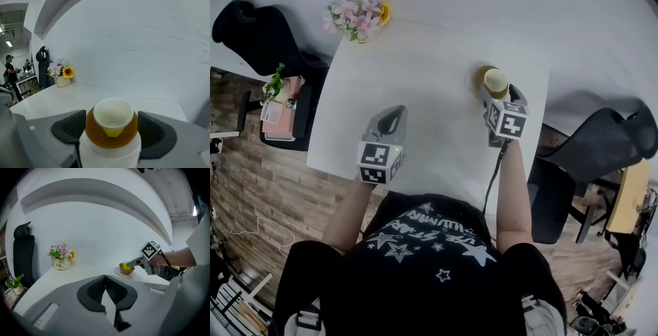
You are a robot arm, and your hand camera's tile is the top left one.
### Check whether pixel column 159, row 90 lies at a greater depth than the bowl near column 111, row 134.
Yes.

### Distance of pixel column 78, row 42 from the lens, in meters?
About 0.32 m.

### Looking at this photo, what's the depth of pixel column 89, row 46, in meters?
About 0.30 m.

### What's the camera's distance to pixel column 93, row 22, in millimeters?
About 228 mm.

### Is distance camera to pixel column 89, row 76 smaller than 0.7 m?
Yes.

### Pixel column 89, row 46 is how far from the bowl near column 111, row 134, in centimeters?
About 36 cm.

